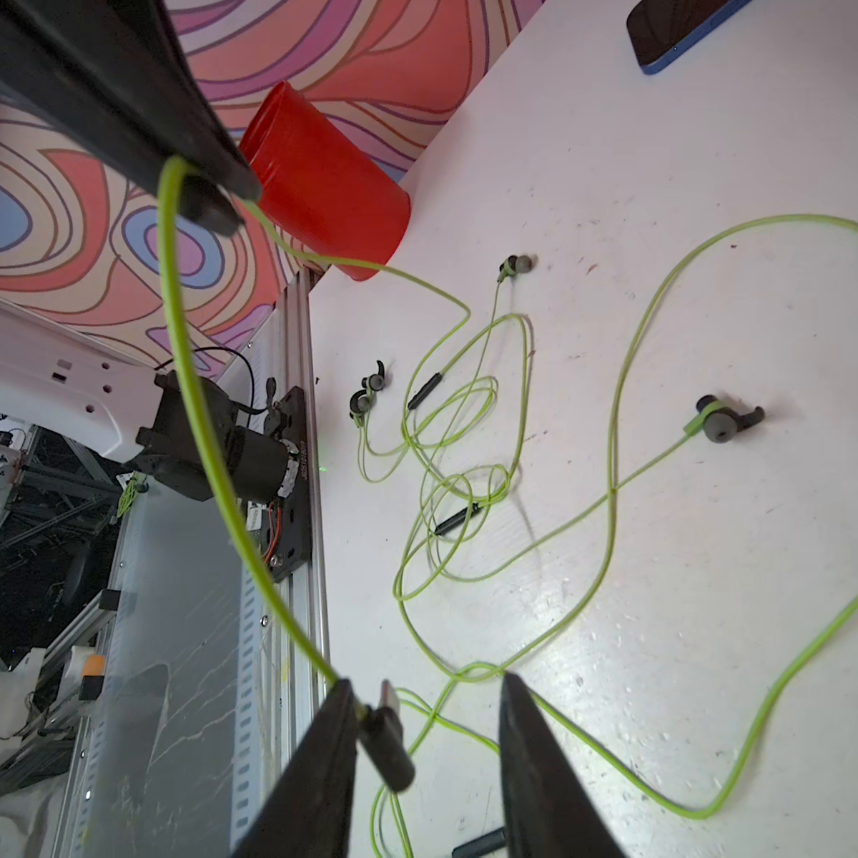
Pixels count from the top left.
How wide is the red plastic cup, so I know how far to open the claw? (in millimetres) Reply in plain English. Edge to edge, the red plastic cup spans 103 mm.
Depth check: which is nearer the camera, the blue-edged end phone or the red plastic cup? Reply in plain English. Between the blue-edged end phone and the red plastic cup, the lens is nearest to the blue-edged end phone.
